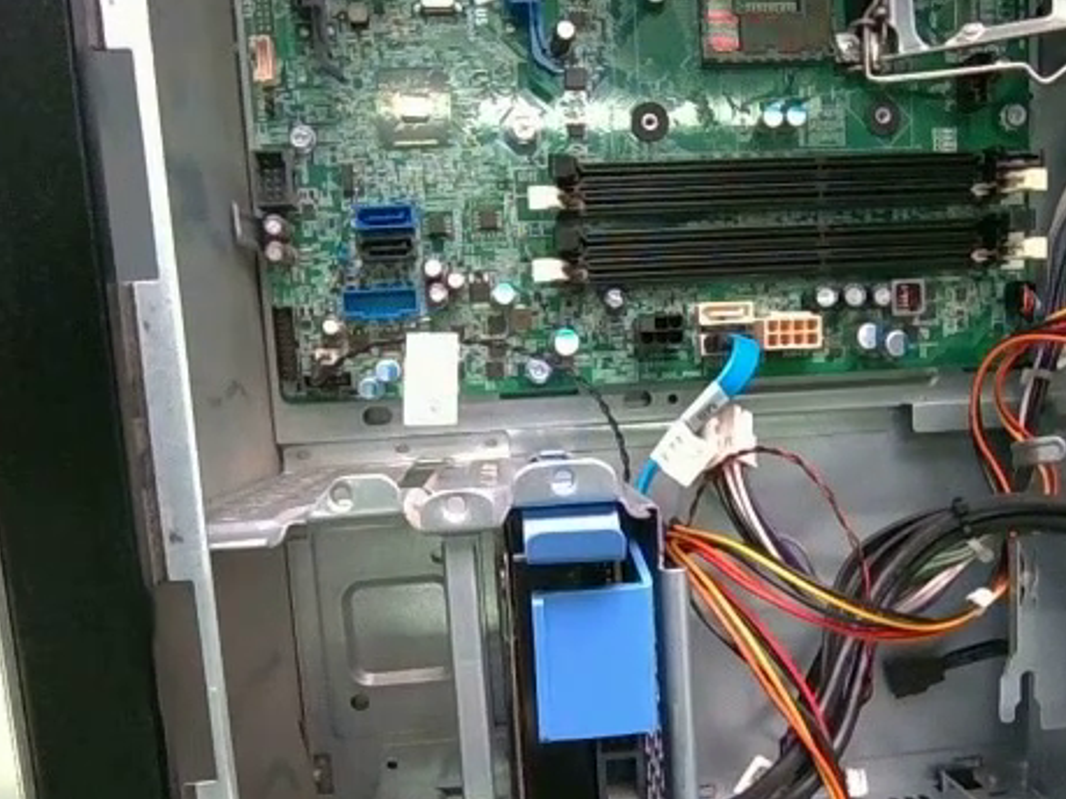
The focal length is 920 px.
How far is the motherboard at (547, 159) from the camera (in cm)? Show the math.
Physical size ≈ 24.3 cm
Opposite edges: (253, 166), (1027, 148)
Size in the image = √((1027 − 253)² + (166 − 148)²) = 774 px
Distance = focal length × physical size / size in the image = 920 × 24.3 / 774 = 28.9 cm
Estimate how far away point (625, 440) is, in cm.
30.2
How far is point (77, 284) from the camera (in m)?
0.13
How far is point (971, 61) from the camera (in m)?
0.28
